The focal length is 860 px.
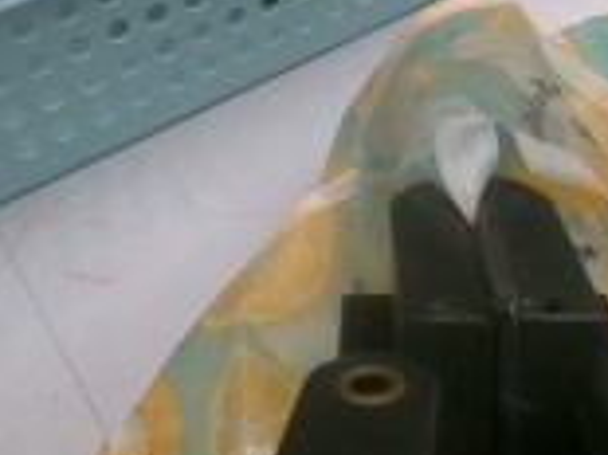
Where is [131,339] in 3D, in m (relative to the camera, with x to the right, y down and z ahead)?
(-0.055, 0.036, 0.284)

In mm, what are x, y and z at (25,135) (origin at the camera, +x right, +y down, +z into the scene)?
(-98, -33, 312)

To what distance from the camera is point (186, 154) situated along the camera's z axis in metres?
0.337

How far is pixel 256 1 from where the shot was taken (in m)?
0.326

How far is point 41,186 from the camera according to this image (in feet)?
1.090

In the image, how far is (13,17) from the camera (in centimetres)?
27.8

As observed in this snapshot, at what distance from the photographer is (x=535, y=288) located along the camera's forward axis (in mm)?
82

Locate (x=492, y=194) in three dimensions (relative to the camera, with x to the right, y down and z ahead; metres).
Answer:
(0.025, -0.005, 0.112)

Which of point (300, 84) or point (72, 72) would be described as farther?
point (300, 84)

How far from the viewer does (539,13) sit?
37.5 cm

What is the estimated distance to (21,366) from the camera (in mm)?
283

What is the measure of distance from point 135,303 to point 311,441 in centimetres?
23.5

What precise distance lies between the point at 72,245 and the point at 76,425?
73 millimetres

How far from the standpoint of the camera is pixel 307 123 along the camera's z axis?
0.341 m

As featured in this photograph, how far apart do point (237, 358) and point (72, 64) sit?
12.9cm

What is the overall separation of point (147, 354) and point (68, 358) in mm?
25

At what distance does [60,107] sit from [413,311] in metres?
0.255

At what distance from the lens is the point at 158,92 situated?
0.331 metres

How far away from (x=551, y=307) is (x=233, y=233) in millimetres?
235
